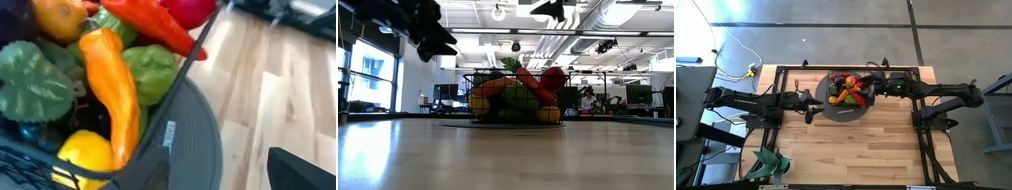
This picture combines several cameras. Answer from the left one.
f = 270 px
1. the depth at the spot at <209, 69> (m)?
~0.433 m
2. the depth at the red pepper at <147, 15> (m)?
~0.255 m
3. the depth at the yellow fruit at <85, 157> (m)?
~0.198 m
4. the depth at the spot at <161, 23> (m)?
~0.270 m
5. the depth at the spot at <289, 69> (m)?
~0.475 m
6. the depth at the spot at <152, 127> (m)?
~0.201 m
